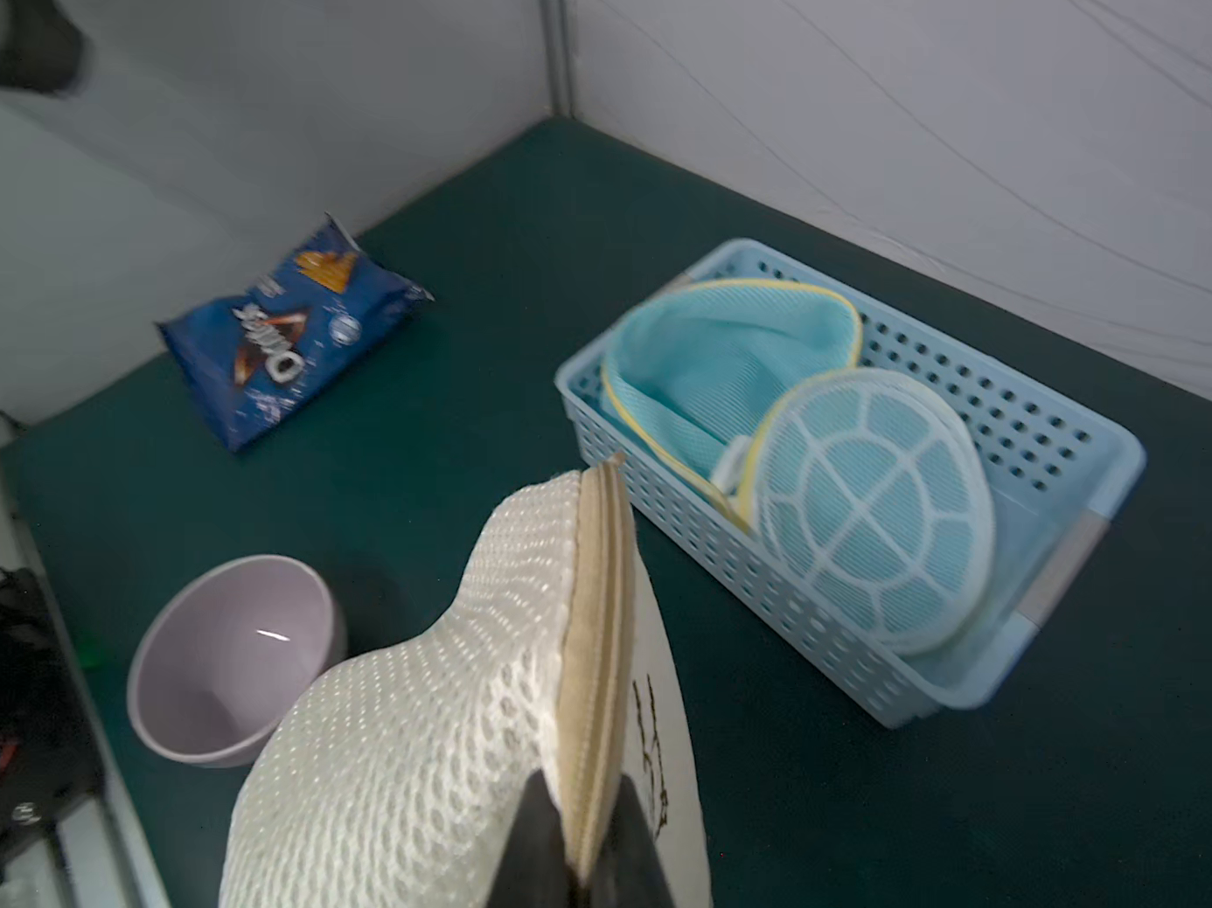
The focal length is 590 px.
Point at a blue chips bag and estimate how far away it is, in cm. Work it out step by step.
Pixel: (260, 347)
Edge pixels: (191, 392), (377, 265)
Size in the image = sqrt((377 - 191)^2 + (392 - 265)^2) = 225 px
Actual size: about 20.2 cm
Distance from the camera = focal length * actual size / size in the image = 590 * 20.2 / 225 = 53.0 cm
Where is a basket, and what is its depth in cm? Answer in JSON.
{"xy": [1058, 460], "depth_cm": 39.3}
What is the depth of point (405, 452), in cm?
51.0
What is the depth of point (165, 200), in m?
0.578
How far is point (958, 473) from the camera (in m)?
0.400
